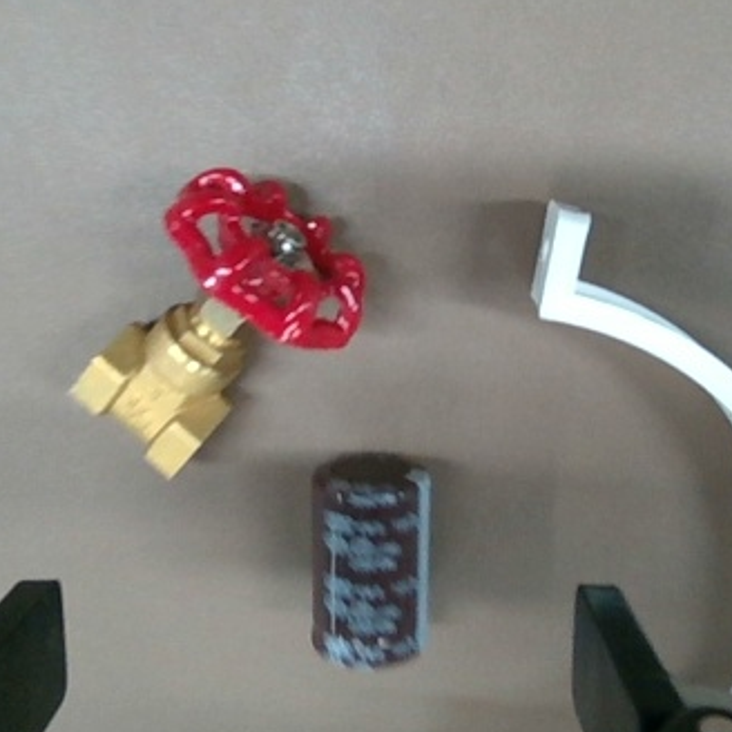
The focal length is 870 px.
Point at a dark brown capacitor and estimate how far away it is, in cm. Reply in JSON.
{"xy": [373, 556], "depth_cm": 20.5}
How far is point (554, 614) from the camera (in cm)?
23.6
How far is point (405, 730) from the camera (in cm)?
24.4
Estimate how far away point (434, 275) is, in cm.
22.4
